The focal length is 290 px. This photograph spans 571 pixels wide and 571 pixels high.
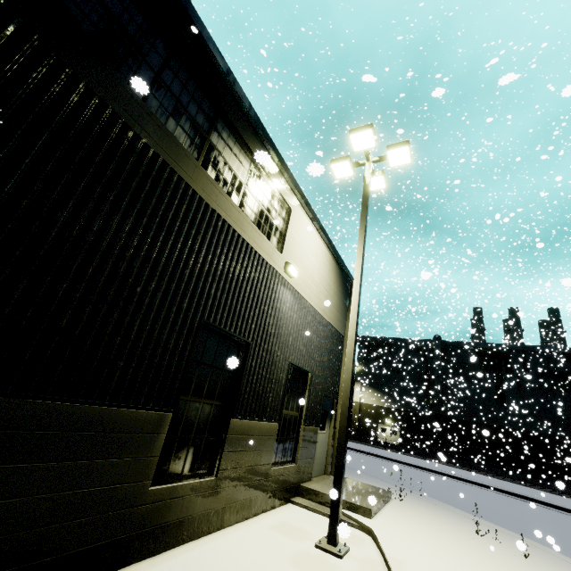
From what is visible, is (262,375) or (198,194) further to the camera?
(262,375)

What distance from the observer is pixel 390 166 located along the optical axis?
9086 millimetres

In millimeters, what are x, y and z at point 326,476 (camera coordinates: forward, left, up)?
(9703, -1380, -6504)

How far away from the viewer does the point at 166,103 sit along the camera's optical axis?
463 centimetres

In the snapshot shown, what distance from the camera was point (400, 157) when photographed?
8727mm

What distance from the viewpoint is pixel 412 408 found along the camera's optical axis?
42250mm

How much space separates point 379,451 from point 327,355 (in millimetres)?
21806

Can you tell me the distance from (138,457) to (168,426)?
0.52 m

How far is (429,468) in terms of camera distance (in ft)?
66.6

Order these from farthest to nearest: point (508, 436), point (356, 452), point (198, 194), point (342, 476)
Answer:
point (508, 436)
point (356, 452)
point (342, 476)
point (198, 194)

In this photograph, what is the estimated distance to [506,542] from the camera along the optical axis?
24.0ft

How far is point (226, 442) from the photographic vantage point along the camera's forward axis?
17.8ft

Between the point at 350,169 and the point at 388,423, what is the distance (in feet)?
143

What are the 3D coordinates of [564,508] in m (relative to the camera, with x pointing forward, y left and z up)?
(15.12, -14.77, -11.79)

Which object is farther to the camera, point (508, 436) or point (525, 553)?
point (508, 436)

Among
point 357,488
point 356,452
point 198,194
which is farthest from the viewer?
point 356,452

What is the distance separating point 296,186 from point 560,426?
4671 cm

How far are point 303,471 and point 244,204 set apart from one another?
7.60 metres

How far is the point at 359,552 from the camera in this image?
5477 mm

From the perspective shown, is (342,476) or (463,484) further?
(463,484)

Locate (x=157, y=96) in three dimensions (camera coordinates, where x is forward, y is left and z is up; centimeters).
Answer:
(449, 201, 297)

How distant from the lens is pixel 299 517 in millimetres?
6676

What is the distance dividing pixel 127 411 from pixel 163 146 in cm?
386
